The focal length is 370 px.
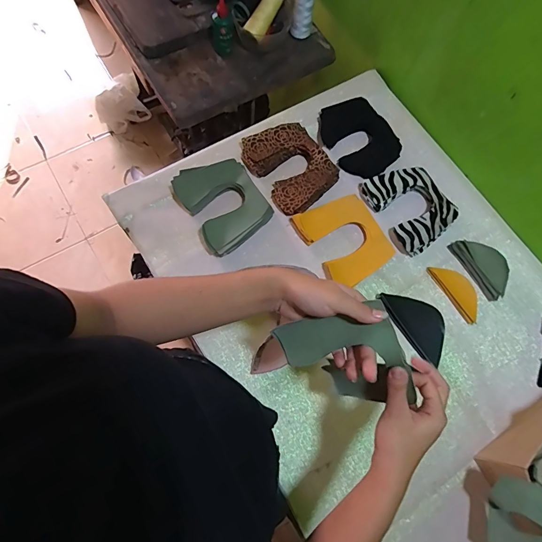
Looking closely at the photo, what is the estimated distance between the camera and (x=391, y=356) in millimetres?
371

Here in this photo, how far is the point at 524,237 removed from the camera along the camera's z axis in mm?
660

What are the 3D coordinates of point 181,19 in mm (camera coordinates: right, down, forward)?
(-194, -546, 798)

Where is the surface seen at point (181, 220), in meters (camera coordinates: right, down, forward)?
(-0.158, -0.089, 0.649)

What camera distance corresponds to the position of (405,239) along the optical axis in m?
0.642

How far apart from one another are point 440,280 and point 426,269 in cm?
3.0

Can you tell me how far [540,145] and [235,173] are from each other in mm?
493

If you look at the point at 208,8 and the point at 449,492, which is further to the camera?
the point at 208,8

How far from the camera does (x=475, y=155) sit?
2.275ft

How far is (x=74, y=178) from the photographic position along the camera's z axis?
4.943 feet

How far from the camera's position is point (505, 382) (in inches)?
23.68

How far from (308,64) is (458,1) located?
0.316m

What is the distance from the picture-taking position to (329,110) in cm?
72.9

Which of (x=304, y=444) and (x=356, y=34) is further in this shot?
(x=356, y=34)

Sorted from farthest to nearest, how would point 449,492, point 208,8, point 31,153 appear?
point 31,153
point 208,8
point 449,492

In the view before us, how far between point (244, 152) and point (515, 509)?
663 millimetres

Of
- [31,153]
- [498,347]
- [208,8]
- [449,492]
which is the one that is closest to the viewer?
[449,492]

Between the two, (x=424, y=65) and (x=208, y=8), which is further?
(x=208, y=8)

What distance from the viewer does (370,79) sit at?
777mm

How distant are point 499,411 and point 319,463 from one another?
11.85 inches

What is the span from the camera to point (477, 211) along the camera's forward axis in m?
0.724

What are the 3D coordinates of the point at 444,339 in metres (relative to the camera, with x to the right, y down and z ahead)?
(0.287, 0.113, 0.611)

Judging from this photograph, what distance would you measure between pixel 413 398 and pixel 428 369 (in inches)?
1.91
